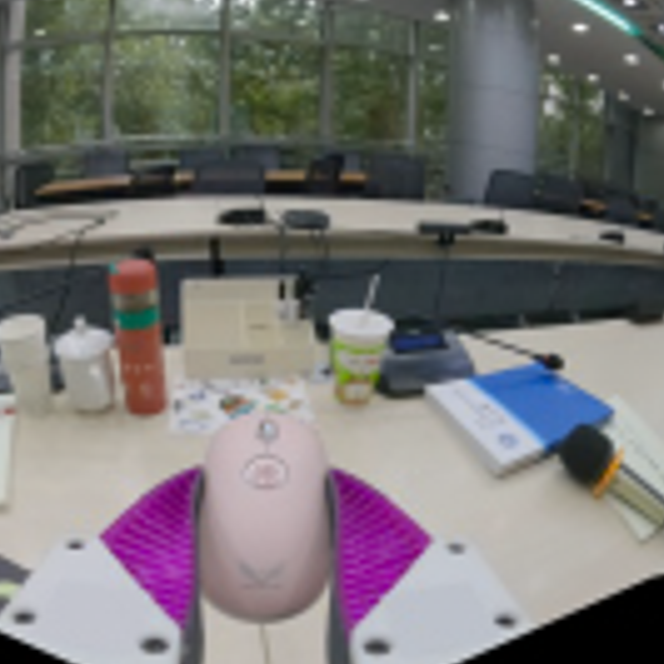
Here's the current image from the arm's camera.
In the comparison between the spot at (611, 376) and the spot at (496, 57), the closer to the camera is the spot at (611, 376).
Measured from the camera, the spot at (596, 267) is 2.88 m away.
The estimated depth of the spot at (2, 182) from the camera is 3.70 m.
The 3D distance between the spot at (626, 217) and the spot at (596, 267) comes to 1.04 m.
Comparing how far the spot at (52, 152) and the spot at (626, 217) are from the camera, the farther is the spot at (52, 152).
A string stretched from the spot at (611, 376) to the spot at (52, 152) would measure 5.29 m.
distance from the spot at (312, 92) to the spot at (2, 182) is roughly 3.90 m
